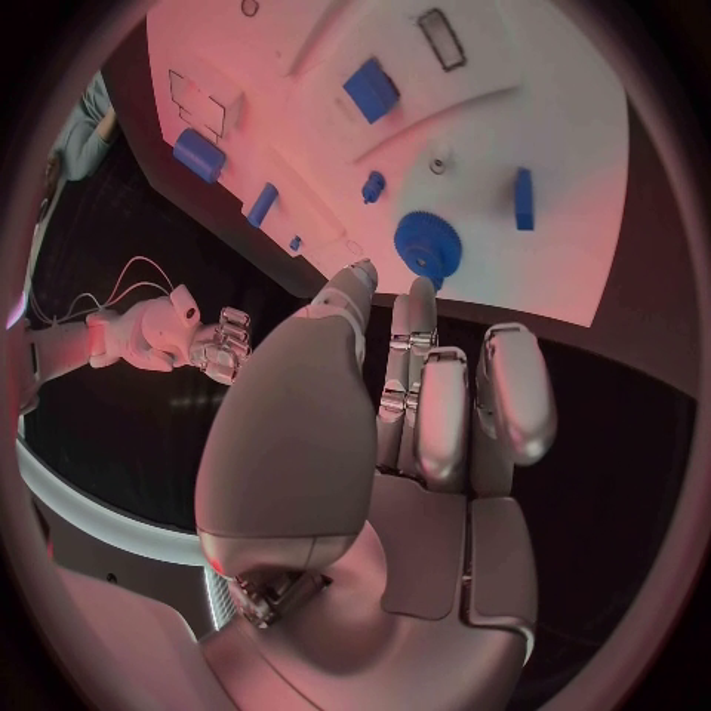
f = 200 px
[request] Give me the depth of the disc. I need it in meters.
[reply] roughly 0.156 m
